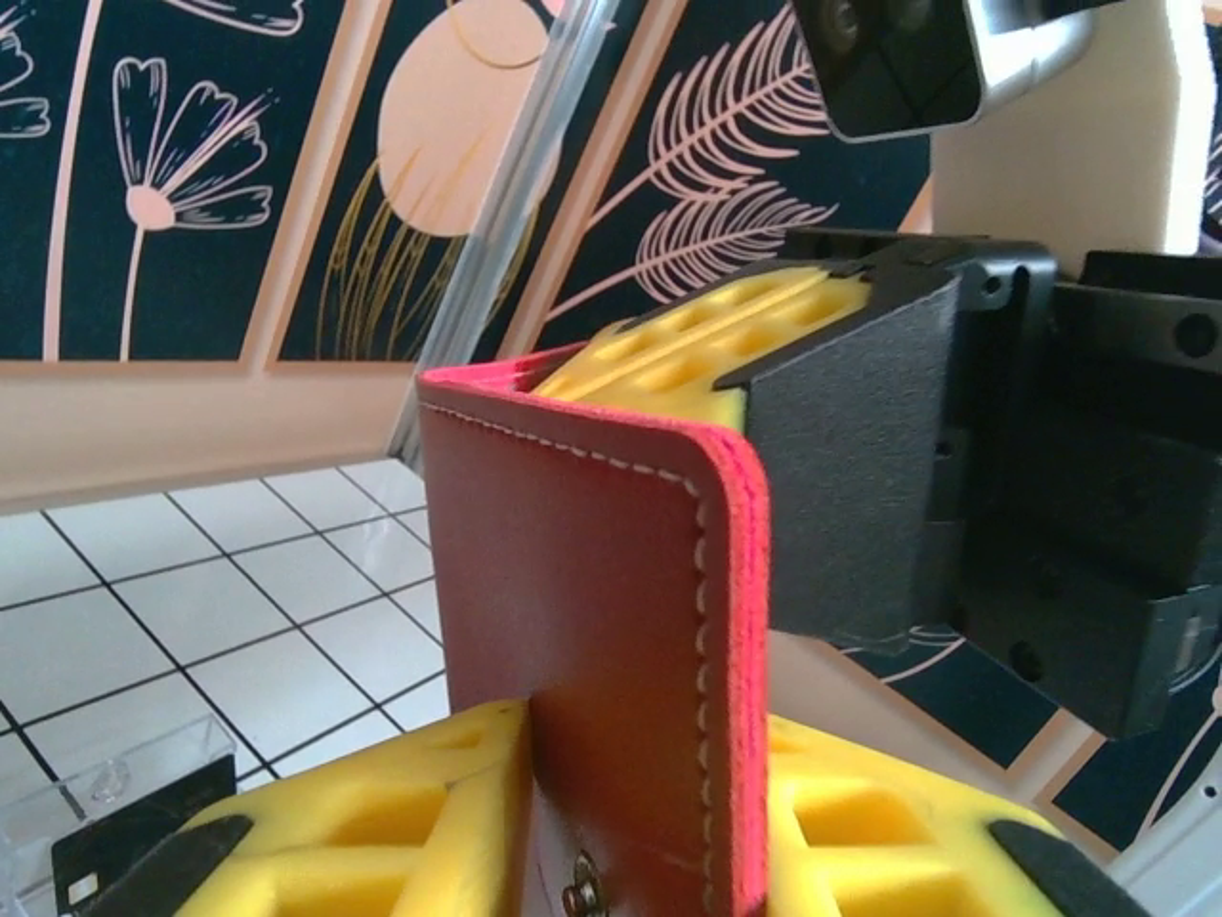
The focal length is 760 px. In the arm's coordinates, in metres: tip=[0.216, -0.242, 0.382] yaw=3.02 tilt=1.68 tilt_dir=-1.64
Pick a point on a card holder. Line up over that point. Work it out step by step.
Card holder: pixel (573, 612)
Spot straight below the gripper: (570, 820)
Gap right in the picture ≈ -0.014 m
Gap up in the picture ≈ -0.007 m (measured parallel to the ground, though from here the point appears above the landing spot)
Picture right, in the arm's axes = (cos(yaw), sin(yaw)) = (cos(3.02), sin(3.02)) = (-0.993, 0.121)
Picture up, in the arm's axes = (-sin(yaw), cos(yaw)) = (-0.121, -0.993)
Move = gap right · picture right + gap up · picture up = -0.014 · (-0.993, 0.121) + (-0.007) · (-0.121, -0.993) = (0.015, 0.005) m
Target = tip + move = (0.216, -0.242) + (0.015, 0.005) = (0.231, -0.237) m
Distance to move = √(0.015² + 0.005²) = 0.016 m
Already lined up (within 0.02 m)? 0.016 < 0.02, so yes
